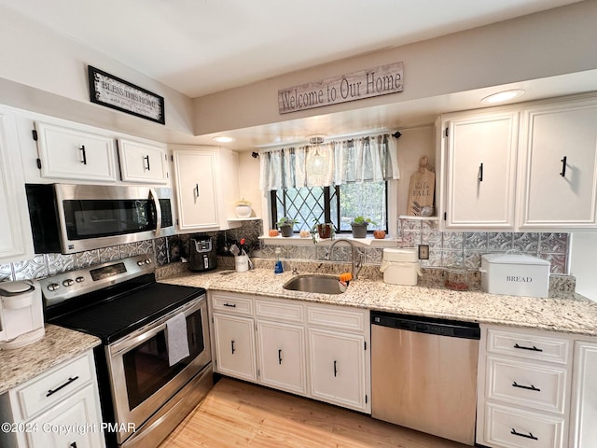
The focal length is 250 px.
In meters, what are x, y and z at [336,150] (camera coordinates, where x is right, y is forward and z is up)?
(0.35, 2.26, 0.67)

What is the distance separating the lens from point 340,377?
179 cm

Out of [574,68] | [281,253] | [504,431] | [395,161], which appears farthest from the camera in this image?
[281,253]

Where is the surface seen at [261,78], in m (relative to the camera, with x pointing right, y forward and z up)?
(-0.26, 1.74, 1.02)

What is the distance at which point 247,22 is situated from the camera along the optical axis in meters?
1.23

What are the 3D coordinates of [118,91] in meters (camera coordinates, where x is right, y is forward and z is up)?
(-1.08, 1.47, 0.79)

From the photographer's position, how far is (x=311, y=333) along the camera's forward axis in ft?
6.04

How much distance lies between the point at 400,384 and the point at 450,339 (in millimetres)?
454

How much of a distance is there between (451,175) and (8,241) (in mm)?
2616

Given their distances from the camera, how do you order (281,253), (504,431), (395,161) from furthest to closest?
(281,253) → (395,161) → (504,431)

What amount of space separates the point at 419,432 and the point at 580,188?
1864 mm

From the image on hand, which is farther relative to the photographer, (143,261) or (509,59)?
(143,261)

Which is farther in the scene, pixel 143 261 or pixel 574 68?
pixel 143 261

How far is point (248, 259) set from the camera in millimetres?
2588

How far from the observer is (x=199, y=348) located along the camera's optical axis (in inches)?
80.5

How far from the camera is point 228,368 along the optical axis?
7.07ft

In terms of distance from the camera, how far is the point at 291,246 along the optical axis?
99.4 inches

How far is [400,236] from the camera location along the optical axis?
216 centimetres

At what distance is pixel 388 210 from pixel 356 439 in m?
1.72

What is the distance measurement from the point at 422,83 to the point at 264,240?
1.88m

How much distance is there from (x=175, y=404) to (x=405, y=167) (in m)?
2.55

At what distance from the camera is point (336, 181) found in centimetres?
229

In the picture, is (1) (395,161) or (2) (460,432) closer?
(2) (460,432)
